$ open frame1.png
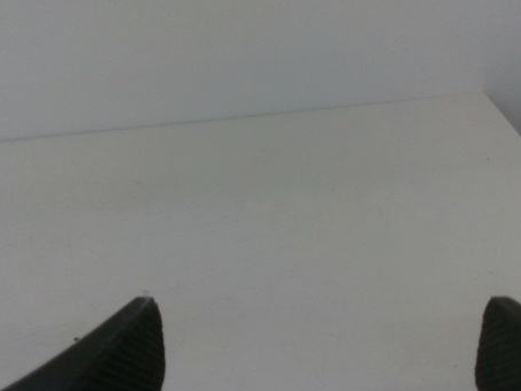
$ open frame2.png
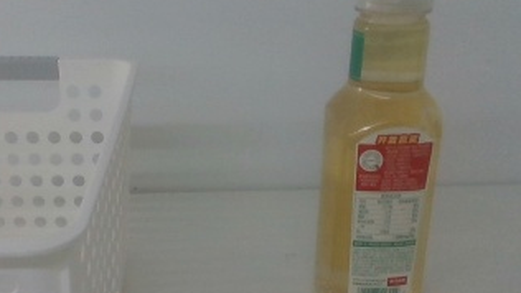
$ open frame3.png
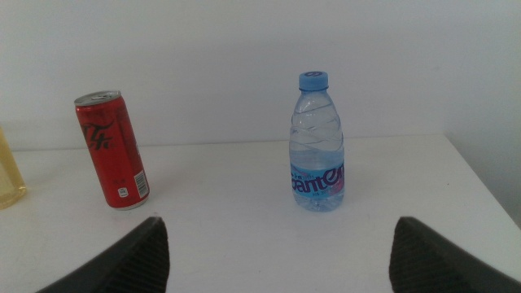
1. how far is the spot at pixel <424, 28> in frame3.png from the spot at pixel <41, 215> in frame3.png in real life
around 23.5 inches
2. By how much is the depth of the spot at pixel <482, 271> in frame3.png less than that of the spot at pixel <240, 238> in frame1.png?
13.3 inches
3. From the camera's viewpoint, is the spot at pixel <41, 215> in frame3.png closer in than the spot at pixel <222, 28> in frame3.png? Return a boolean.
true
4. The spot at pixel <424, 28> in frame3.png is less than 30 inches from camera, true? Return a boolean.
true
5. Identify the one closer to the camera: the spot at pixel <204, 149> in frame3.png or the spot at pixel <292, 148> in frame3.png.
the spot at pixel <292, 148> in frame3.png
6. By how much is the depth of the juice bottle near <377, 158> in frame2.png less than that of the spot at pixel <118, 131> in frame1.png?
9.1 inches
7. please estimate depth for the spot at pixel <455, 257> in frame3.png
around 3.5 inches
